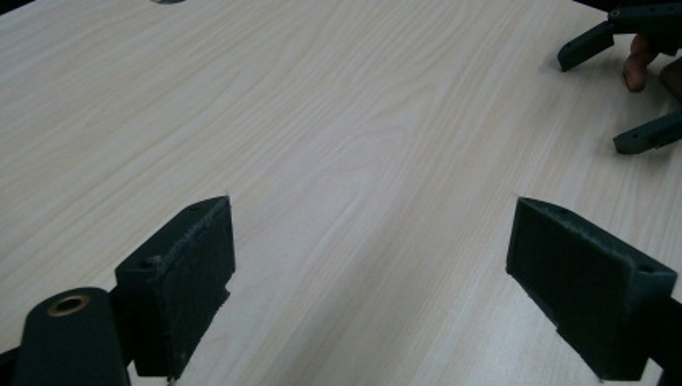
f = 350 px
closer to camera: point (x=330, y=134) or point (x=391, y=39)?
point (x=330, y=134)

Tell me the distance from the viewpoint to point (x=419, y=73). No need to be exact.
around 12 inches

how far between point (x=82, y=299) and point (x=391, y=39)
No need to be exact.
around 13 inches

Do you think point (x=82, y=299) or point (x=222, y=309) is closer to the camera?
point (x=82, y=299)

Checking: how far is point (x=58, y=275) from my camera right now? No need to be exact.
around 8 inches

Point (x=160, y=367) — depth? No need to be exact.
around 3 inches

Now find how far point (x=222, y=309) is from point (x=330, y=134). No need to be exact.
around 5 inches

